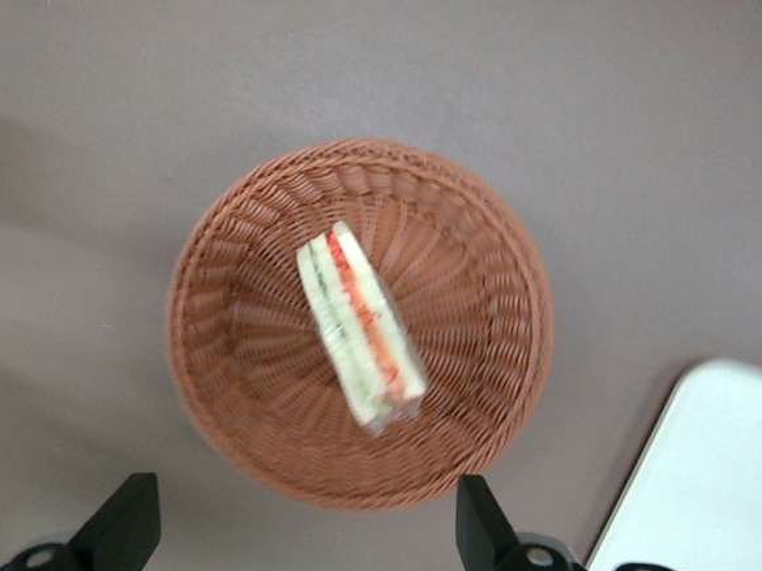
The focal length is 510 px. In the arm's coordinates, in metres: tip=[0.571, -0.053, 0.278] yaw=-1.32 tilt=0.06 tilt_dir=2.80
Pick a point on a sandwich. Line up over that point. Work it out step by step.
Sandwich: pixel (359, 327)
Where the gripper would land: (338, 340)
Error right in the image ≈ 0.014 m
Error up in the image ≈ 0.008 m
Image right, in the arm's axes = (cos(yaw), sin(yaw)) = (cos(-1.32), sin(-1.32)) = (0.248, -0.969)
Image up, in the arm's axes = (-sin(yaw), cos(yaw)) = (0.969, 0.248)
Move = error right · image right + error up · image up = 0.014 · (0.248, -0.969) + 0.008 · (0.969, 0.248) = (0.011, -0.012) m
Target = tip + move = (0.571, -0.053) + (0.011, -0.012) = (0.582, -0.065) m
Length of the move = √(0.011² + (-0.012)²) = 0.016 m
Lined up before moving (within 0.02 m)? 0.016 < 0.02, so yes
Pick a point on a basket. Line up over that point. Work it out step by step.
Basket: pixel (230, 393)
Where the gripper would land: (338, 340)
Error right in the image ≈ -0.095 m
Error up in the image ≈ -0.064 m
Image right, in the arm's axes = (cos(yaw), sin(yaw)) = (cos(-1.32), sin(-1.32)) = (0.248, -0.969)
Image up, in the arm's axes = (-sin(yaw), cos(yaw)) = (0.969, 0.248)
Move = error right · image right + error up · image up = -0.095 · (0.248, -0.969) + (-0.064) · (0.969, 0.248) = (-0.086, 0.076) m
Target = tip + move = (0.571, -0.053) + (-0.086, 0.076) = (0.485, 0.023) m
Length of the move = √((-0.086)² + 0.076²) = 0.115 m
Lined up before moving (within 0.02 m)? 0.115 ≥ 0.02, so no
